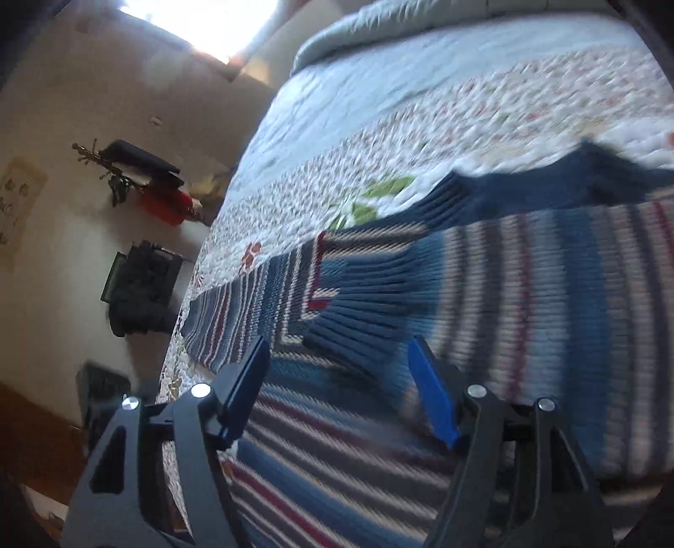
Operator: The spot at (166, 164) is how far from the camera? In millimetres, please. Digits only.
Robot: 1490
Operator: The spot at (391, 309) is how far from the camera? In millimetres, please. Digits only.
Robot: 179
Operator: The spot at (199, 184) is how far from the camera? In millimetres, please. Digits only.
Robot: 2145
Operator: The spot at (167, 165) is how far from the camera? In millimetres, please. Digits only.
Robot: 1500
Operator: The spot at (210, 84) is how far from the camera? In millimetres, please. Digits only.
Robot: 1502
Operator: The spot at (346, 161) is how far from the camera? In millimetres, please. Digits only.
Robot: 369
